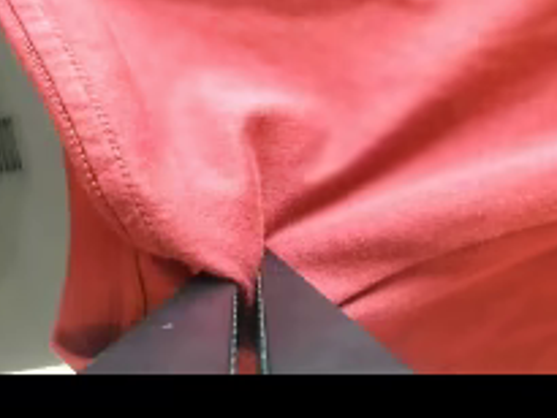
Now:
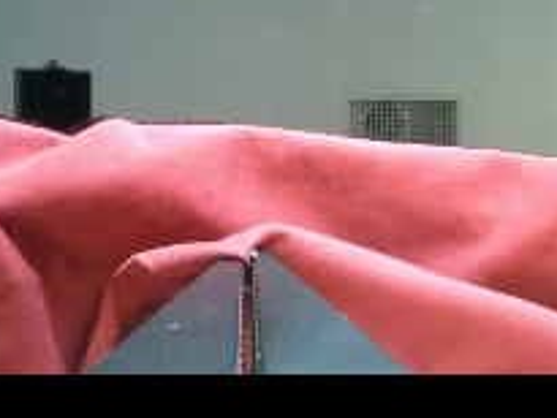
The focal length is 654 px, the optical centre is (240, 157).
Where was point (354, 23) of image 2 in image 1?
out of view
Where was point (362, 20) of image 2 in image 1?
out of view
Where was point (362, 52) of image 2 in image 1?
out of view
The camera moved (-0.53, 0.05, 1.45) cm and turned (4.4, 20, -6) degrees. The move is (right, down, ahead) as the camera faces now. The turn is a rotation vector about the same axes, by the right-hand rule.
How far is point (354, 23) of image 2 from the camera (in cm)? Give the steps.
Same point in image 1: out of view, so can't triangulate
Estimated depth ≈ 187.1 cm
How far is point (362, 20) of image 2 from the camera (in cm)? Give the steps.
Same point in image 1: out of view, so can't triangulate
Estimated depth ≈ 187.3 cm
